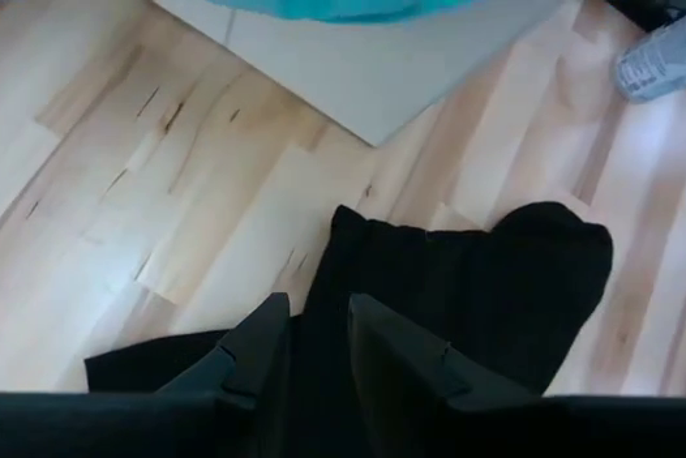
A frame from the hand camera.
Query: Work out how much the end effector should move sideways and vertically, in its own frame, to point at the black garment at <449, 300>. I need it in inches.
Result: Move the gripper 4.6 inches right and 3.9 inches down.
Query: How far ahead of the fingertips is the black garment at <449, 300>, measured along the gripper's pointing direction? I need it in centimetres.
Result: Looks like 19.2 centimetres.
